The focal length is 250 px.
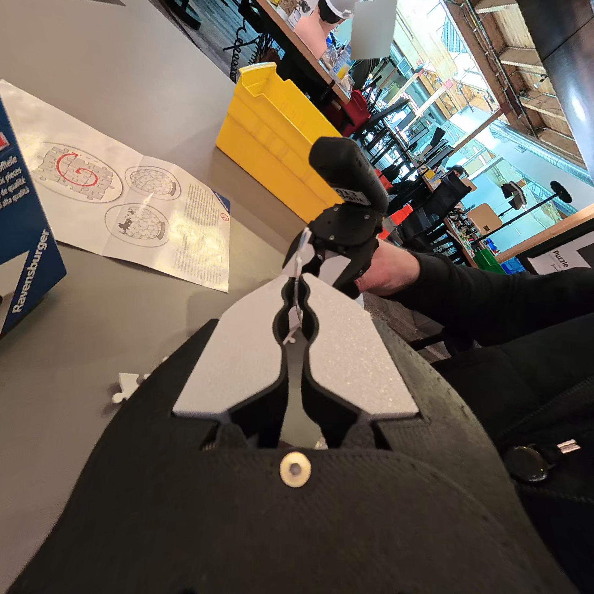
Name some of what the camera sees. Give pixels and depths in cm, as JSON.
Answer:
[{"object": "grey table", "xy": [96, 321], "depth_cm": 16.8}, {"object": "blue puzzle box", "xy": [22, 257], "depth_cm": 12.4}, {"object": "instruction sheet", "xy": [128, 199], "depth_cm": 23.3}, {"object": "yellow bin", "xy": [279, 141], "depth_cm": 35.5}]

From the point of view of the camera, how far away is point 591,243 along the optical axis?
53.8 cm

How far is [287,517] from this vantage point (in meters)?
0.043

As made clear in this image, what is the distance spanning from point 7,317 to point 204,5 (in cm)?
535.1

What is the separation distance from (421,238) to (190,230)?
2.878 m

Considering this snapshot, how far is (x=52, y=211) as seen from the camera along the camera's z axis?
0.183m

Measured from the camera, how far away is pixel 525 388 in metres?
0.262

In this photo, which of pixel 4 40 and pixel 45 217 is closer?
pixel 45 217

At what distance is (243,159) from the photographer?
0.385 m

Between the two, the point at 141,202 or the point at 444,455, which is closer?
the point at 444,455

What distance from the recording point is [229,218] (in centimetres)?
31.3

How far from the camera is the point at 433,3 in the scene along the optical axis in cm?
480.7

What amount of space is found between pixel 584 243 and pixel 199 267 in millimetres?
789

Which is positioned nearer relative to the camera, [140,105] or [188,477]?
[188,477]

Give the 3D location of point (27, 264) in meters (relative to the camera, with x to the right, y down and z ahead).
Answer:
(-0.139, -0.017, 0.128)

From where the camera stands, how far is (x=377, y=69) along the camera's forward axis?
15.991 ft

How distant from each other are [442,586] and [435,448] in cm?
2.3

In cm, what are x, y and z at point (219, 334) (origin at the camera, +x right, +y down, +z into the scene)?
(-2.7, 1.3, 8.7)
